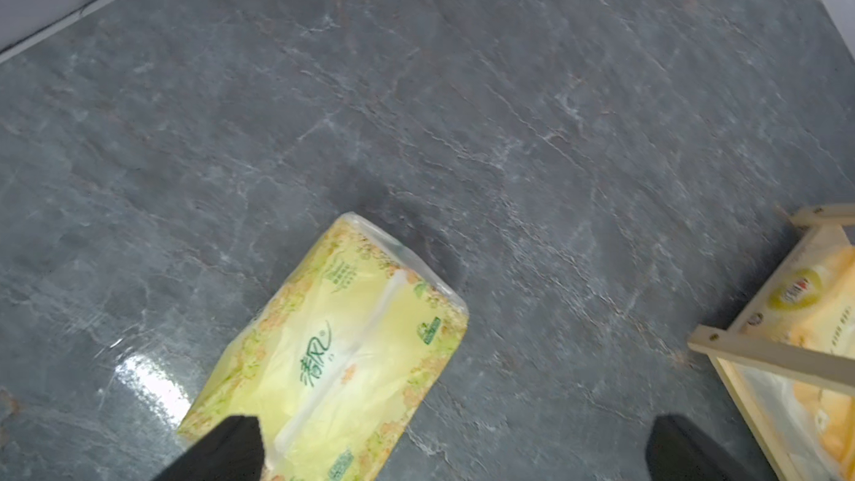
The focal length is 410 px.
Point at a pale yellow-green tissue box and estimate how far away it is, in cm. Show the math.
Position in the image: (337, 360)
Endpoints: (252, 322), (407, 421)
Span in pixels = √((407 - 252)² + (421 - 322)²) = 184 px
Actual span ≈ 9.6 cm
Distance from the camera = focal length · actual span / span in pixels = 410 · 9.6 / 184 = 21.4 cm
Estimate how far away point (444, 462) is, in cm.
26.9
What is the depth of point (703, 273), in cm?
34.6
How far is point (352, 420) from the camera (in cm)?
21.8
